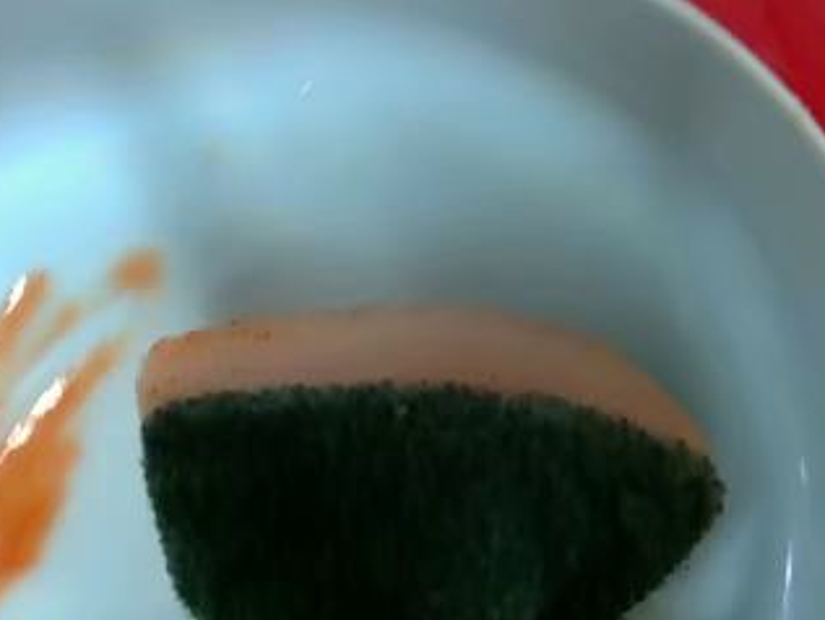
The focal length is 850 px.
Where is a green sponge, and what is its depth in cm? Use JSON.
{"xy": [417, 530], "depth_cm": 7.0}
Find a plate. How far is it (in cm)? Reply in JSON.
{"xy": [360, 128], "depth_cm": 10.0}
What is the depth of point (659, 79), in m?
0.108
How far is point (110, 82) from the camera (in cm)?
8.9
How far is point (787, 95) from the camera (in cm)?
11.2
